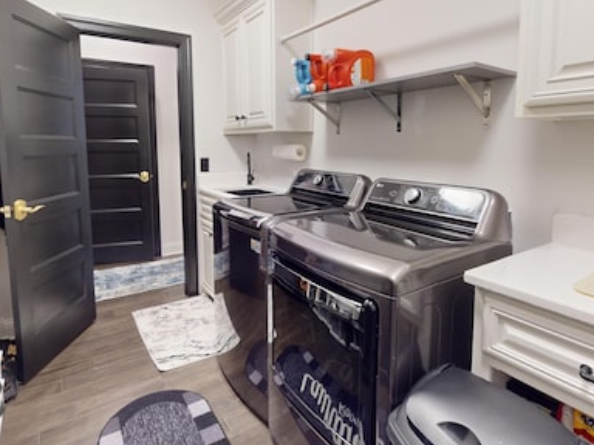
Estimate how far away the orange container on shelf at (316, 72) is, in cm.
202.5
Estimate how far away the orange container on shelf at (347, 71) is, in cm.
195.2
